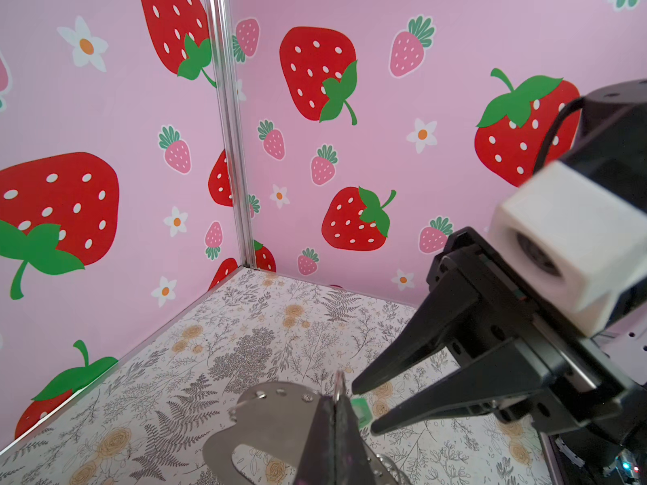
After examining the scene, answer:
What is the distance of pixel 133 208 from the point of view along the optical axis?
0.540m

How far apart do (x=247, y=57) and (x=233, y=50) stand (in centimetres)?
4.0

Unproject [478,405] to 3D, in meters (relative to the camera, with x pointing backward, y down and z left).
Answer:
(-0.140, 0.083, -0.084)

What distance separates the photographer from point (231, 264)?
2.707 ft

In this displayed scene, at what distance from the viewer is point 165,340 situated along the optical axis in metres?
0.566

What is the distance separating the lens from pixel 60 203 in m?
0.437

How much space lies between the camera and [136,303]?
1.858 feet

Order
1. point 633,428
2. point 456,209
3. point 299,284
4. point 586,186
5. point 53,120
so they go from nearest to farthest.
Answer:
point 586,186 < point 633,428 < point 53,120 < point 456,209 < point 299,284

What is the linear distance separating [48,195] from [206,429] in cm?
40.2

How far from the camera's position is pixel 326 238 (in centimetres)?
75.5

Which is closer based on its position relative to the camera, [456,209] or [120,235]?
[120,235]

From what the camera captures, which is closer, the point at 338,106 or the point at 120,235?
the point at 120,235

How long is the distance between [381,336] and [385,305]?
0.105 metres

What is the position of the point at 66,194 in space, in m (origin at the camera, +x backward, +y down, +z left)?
(-0.442, -0.070, 0.396)

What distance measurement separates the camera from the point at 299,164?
70.6cm

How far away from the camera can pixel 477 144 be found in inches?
21.18

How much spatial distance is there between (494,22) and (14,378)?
91.7cm

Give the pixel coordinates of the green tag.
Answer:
(359, 409)
